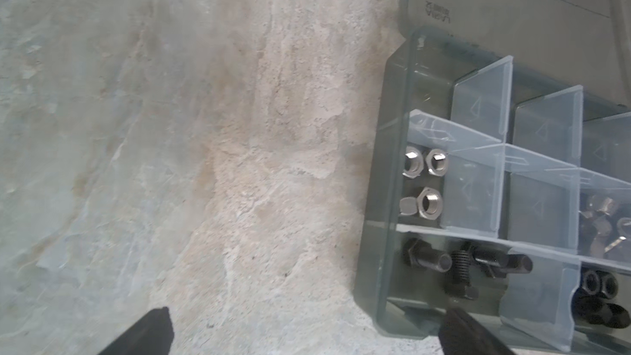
Q1. Is the claw hovering to the right of the silver nut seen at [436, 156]? Answer yes or no.
A1. No.

Q2. Moving 9.7 centimeters along the pointing direction, do the gripper's fingertips undershoot the silver nut? Answer yes or no.
A2. Yes.

